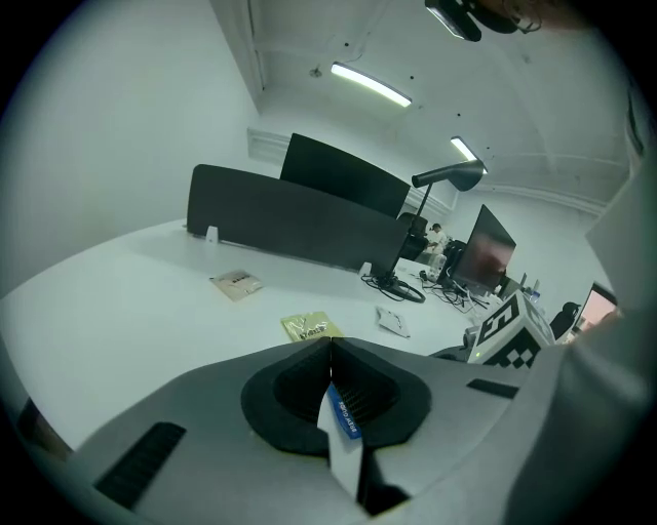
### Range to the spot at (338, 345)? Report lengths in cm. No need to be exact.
10 centimeters

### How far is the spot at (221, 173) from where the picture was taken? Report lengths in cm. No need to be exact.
39 centimeters

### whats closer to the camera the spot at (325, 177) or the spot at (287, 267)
the spot at (287, 267)

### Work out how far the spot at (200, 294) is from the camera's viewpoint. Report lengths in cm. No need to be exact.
24 centimeters

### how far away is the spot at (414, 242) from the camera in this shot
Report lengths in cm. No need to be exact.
160 centimeters

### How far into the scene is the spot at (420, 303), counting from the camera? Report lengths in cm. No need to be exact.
53 centimeters

